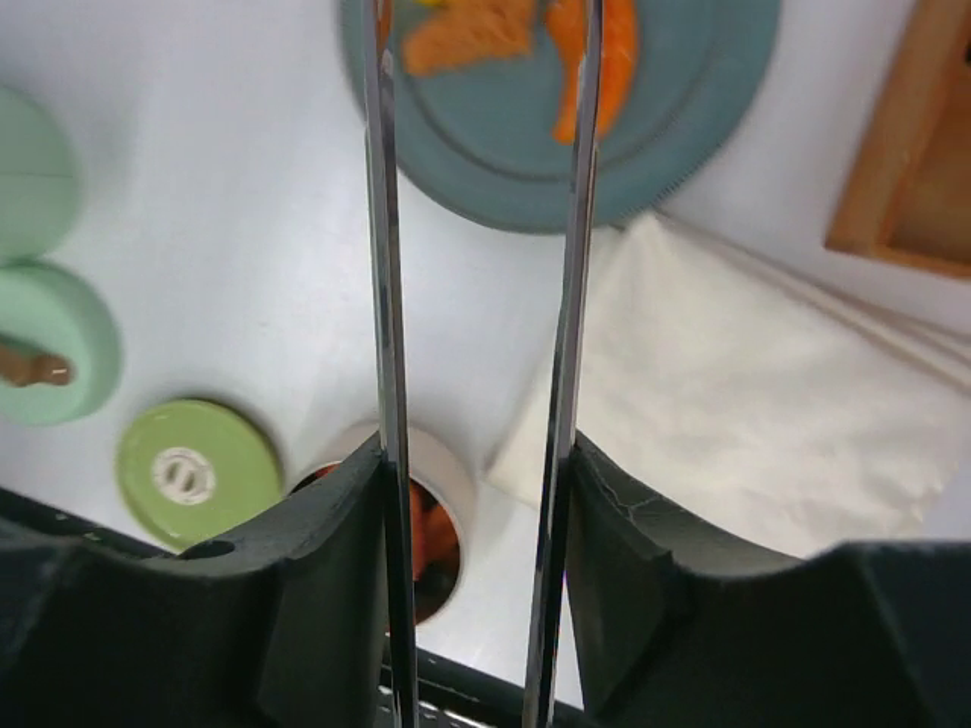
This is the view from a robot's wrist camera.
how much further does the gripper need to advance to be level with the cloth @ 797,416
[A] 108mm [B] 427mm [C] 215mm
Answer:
A
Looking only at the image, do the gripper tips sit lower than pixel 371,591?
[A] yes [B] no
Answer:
B
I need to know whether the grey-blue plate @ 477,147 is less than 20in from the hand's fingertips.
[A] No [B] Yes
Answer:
B
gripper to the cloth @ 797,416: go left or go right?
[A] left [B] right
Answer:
B
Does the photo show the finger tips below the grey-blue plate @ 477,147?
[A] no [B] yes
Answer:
B
